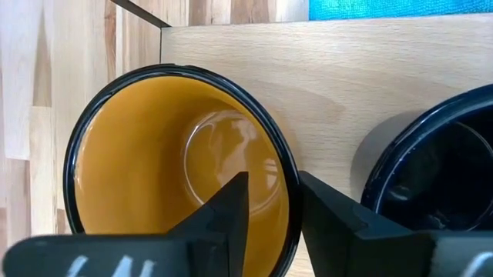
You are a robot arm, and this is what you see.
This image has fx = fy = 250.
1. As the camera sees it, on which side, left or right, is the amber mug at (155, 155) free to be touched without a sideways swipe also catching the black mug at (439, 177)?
left
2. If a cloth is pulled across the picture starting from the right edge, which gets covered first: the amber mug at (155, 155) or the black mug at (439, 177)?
the black mug
